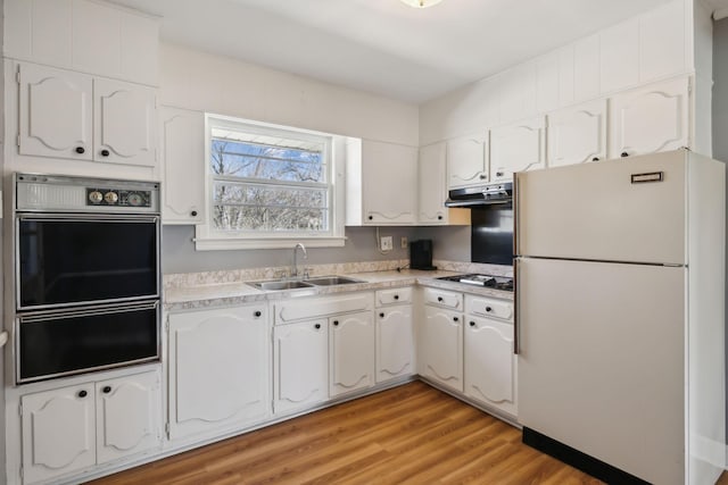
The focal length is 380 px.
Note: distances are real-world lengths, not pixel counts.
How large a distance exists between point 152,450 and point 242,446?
472 mm

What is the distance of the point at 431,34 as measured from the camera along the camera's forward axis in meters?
2.33

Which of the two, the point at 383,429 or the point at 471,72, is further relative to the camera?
the point at 471,72

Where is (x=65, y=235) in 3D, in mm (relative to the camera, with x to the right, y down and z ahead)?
(-1398, -32, 1801)

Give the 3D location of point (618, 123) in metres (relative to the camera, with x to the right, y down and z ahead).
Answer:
(1.44, -0.68, 2.19)

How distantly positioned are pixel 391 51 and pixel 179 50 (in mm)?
1371

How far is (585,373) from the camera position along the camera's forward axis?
77.6 inches

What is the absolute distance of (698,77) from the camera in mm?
1964

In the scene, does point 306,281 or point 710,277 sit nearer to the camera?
point 710,277

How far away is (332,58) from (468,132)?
122cm

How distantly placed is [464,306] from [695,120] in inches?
64.2

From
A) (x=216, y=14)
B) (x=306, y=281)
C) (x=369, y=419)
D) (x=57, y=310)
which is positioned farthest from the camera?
(x=306, y=281)

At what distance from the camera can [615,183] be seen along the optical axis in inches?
72.5

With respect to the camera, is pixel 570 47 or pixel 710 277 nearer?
pixel 710 277

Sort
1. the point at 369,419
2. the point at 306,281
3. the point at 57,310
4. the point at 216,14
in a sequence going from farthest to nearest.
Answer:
the point at 306,281
the point at 369,419
the point at 216,14
the point at 57,310

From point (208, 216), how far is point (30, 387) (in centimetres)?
139

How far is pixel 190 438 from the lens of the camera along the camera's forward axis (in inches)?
87.0

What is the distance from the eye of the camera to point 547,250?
2121 mm

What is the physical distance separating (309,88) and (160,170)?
1368 mm

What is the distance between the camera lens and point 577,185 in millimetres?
1989

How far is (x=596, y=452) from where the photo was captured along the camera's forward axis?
1.94 meters

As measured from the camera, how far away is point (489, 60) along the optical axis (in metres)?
2.69

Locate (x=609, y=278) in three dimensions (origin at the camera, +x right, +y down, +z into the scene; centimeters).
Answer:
(119, 18, 187)
